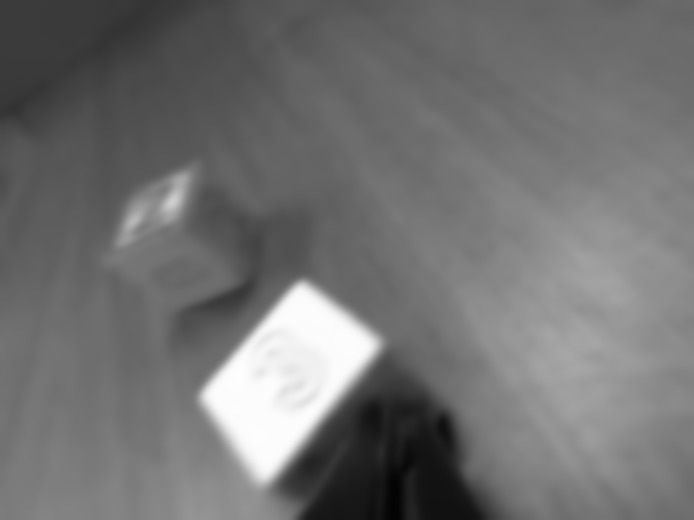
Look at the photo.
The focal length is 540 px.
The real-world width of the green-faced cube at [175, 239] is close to 0.045 metres.
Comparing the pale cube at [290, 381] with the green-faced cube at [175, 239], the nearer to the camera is the pale cube.
